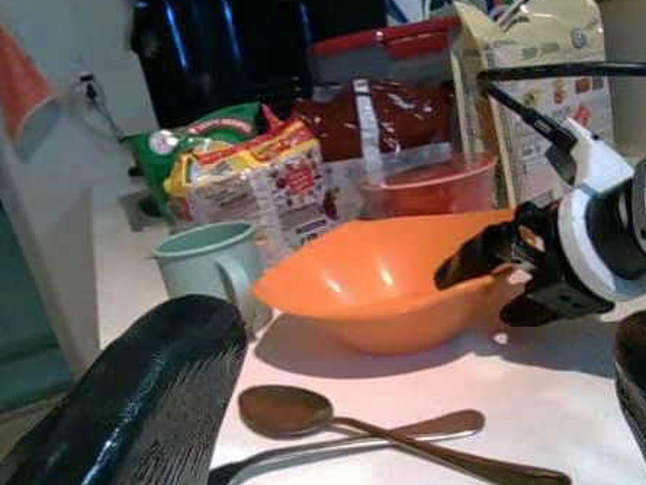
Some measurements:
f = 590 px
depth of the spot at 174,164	576 mm.
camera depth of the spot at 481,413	298 mm.
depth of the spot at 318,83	692 mm.
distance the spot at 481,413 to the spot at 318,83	486 mm.
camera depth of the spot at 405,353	377 mm.
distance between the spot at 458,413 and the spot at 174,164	380 mm.
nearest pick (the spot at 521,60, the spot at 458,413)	The spot at 458,413.
